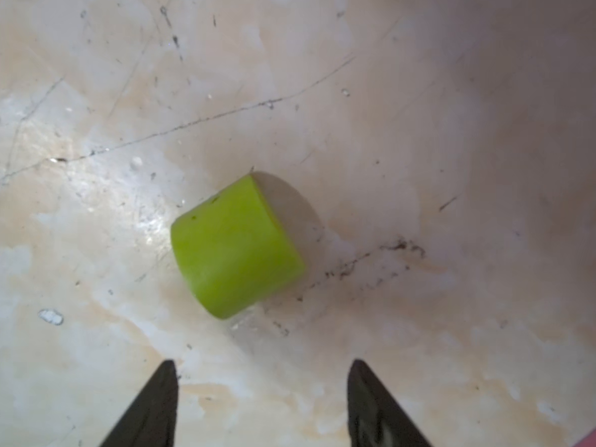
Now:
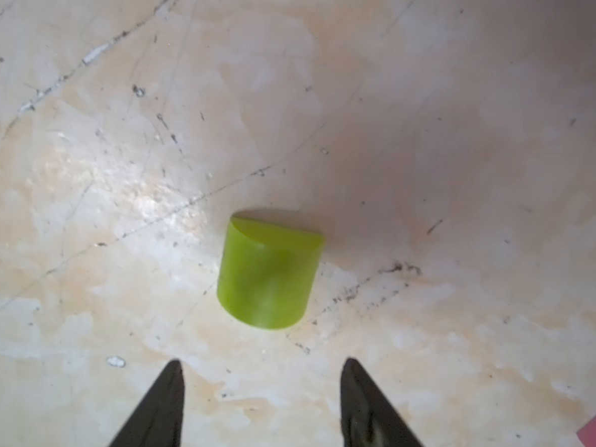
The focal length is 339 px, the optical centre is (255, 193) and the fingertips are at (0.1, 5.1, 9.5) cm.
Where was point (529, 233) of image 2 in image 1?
[540, 228]
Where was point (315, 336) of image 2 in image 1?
[297, 315]
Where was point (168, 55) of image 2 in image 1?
out of view
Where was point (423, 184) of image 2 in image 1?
[444, 152]
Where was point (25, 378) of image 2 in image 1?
out of view
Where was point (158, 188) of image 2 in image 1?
[145, 100]
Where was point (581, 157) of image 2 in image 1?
out of view
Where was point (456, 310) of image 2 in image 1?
[454, 306]
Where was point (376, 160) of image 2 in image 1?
[400, 114]
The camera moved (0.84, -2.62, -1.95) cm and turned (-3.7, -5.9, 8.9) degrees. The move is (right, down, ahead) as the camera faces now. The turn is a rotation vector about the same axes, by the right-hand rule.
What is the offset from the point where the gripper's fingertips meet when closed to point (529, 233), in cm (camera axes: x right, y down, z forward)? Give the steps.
Match in image 1: (540, 228)
Lens distortion: small
With the camera's turn undone = (540, 228) rotated by (3.7, 5.9, -8.9) degrees = (606, 157)
Disparity in x = 606 - 529 = 77 px
Pixels from centre = 606 - 255 = 351 px
Depth = (focal length × move right - pixels from centre × move ahead) / disparity = (339 × 0.84 - 351 × (-1.95)) / 77 = (284.76 - (-684.45)) / 77 = 969.21 / 77 = 12.6 cm
Right of the camera = (x - centre x) × depth / focal length = (529 - 255) × 12.6 / 339 = 10.2 cm
Down from the camera = (y - centre y) × depth / focal length = (233 - 193) × 12.6 / 339 = 1.5 cm
From the fingertips = (right, down, depth) - fingertips = (10.2, 1.5, 12.6) - (0.1, 5.1, 9.5) = (10.1, -3.6, 3.1) cm
Is that point where the fingertips would close? no
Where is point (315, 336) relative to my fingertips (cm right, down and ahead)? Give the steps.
Match in image 1: (297, 315)
Lens distortion: small
With the camera's turn undone = (297, 315) rotated by (3.7, 5.9, -8.9) degrees = (349, 283)
Disparity in y = 283 - 336 = -53 px
Pixels from centre = 283 - 193 = 90 px
Depth = (focal length × move down - pixels from centre × move ahead) / disparity = (339 × (-2.62) - 90 × (-1.95)) / (-53) = (-888.18 - (-175.5)) / (-53) = -712.68 / (-53) = 13.4 cm
Right of the camera ≈ 2.4 cm
Down from the camera ≈ 5.3 cm
From the fingertips = (right, down, depth) - fingertips = (2.4, 5.3, 13.4) - (0.1, 5.1, 9.5) = (2.3, 0.2, 3.9) cm
Is that point where the fingertips would close? no
